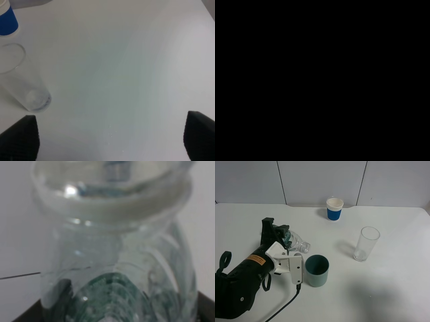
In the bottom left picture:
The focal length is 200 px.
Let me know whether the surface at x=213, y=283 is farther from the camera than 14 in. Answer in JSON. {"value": false}
